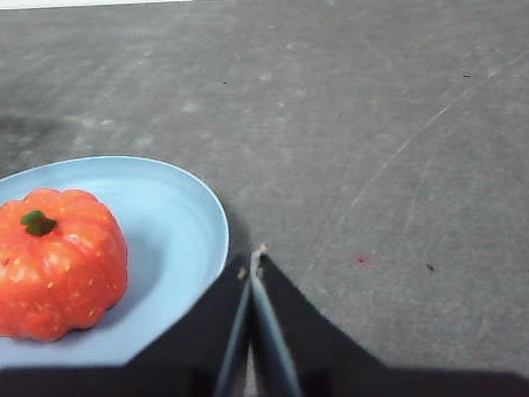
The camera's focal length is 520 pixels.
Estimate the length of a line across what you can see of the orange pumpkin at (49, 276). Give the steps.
Real span: about 7.5 cm
Edges: (16, 199), (72, 329)
Span in the image = sqrt((72 - 16)^2 + (329 - 199)^2) = 142 px
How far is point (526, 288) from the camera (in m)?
0.266
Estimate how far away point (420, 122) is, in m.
0.411
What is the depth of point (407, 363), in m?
0.238
